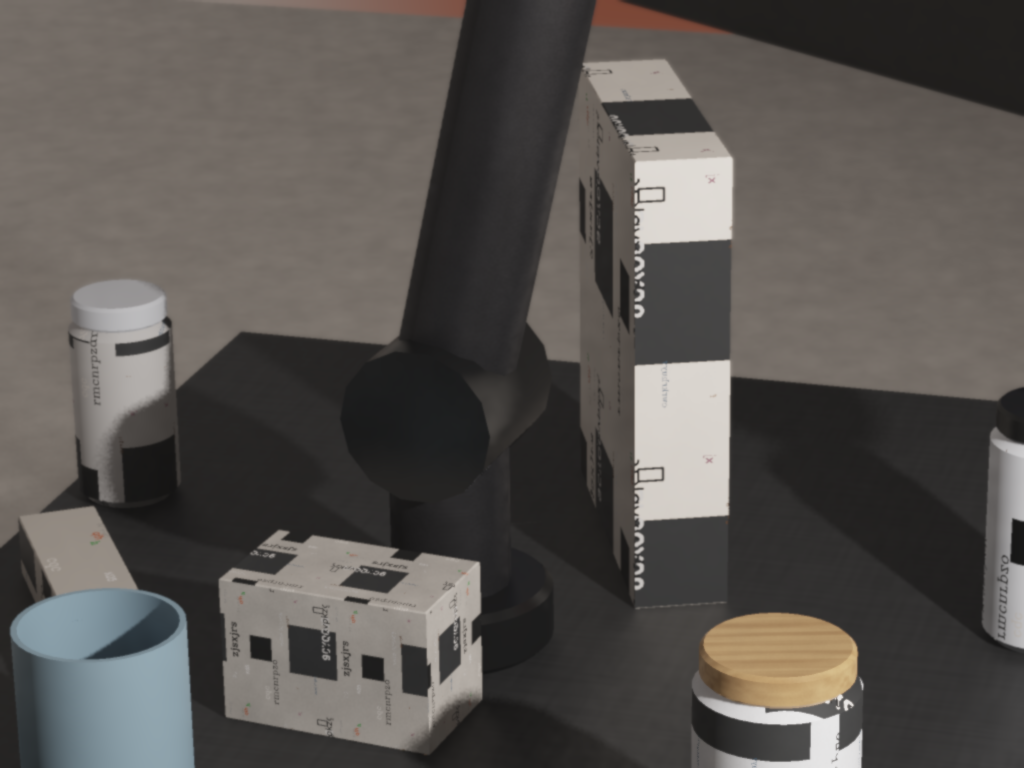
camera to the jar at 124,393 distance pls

6.1ft

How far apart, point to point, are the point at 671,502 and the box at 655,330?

0.3ft

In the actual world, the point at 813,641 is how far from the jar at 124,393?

2.0ft

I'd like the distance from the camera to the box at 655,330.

5.5ft

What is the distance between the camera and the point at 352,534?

6.0ft

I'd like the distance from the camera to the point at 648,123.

5.6ft

